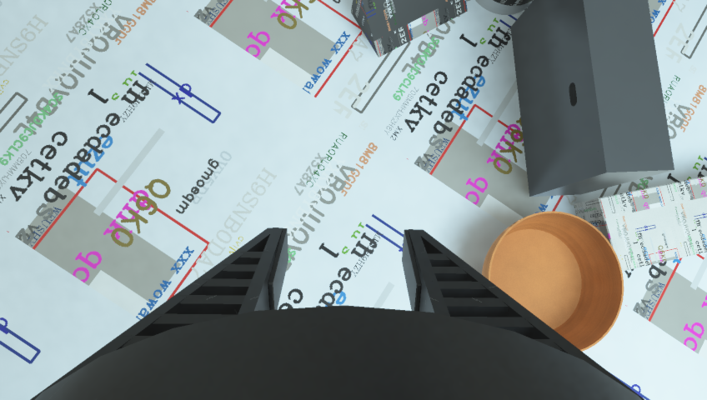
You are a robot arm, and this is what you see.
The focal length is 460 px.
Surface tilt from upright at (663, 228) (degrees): 90 degrees
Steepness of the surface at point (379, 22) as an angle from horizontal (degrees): 44 degrees
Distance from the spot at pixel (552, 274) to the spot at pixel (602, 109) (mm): 143 millimetres
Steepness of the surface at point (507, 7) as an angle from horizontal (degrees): 89 degrees
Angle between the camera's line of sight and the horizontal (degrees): 80 degrees
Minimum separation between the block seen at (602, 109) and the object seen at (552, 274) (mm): 18 millimetres
